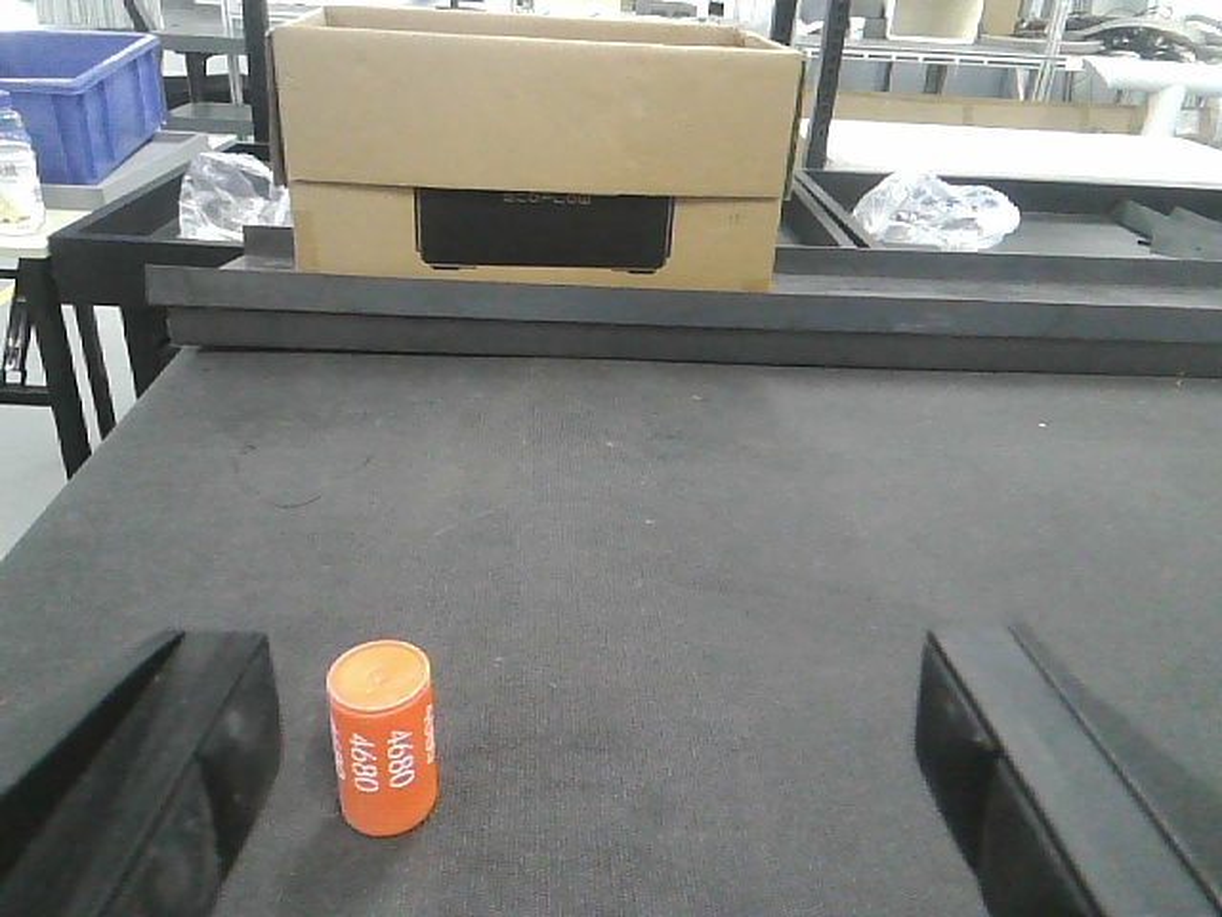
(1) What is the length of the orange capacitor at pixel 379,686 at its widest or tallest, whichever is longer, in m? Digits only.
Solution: 0.086
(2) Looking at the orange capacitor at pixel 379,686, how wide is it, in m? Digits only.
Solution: 0.044
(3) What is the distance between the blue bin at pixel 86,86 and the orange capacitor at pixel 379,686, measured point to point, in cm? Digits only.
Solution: 129.4
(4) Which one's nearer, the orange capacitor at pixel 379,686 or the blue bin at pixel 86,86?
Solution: orange capacitor
